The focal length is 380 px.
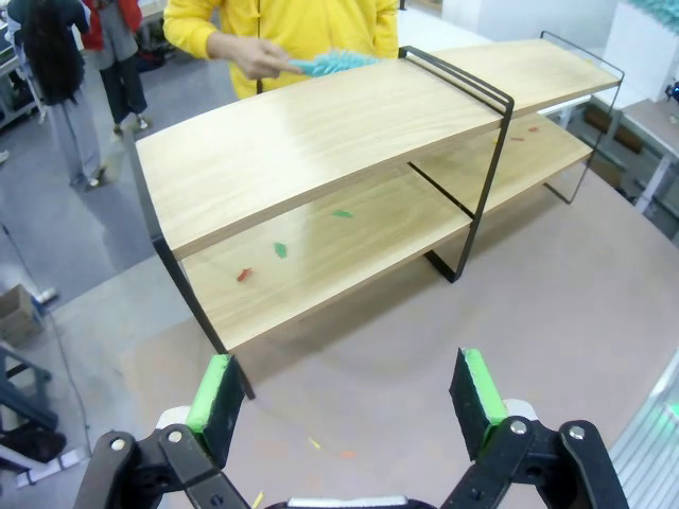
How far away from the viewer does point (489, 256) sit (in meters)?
0.714

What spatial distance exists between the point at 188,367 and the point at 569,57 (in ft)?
2.937

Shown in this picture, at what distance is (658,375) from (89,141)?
288.3 centimetres

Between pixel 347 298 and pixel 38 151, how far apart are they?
3.549 meters

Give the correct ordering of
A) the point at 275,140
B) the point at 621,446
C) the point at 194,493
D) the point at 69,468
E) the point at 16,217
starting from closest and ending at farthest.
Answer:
the point at 194,493
the point at 275,140
the point at 621,446
the point at 69,468
the point at 16,217

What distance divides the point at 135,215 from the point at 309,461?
6.569 ft

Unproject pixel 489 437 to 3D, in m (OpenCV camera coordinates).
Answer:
(0.044, 0.052, 0.098)

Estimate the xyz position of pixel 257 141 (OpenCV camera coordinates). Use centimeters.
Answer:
(-8.5, -12.3, 37.9)

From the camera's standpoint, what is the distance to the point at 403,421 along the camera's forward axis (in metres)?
0.530

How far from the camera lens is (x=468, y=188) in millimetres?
599

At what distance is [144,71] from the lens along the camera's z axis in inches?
135.28

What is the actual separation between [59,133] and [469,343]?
2.564 metres

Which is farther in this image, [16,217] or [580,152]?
[16,217]

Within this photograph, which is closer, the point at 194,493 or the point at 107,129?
the point at 194,493

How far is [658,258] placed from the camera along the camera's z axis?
697mm

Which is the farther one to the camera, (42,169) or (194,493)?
(42,169)

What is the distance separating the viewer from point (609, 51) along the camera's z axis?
1.531 m

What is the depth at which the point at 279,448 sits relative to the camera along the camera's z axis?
509mm

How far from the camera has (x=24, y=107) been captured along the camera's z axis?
2911 millimetres

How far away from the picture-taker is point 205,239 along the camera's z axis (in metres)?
0.304

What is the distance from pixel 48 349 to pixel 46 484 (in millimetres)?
684

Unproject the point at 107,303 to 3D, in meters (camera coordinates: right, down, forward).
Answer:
(-1.147, 0.216, 1.661)

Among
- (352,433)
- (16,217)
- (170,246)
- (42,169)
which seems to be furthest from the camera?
(42,169)
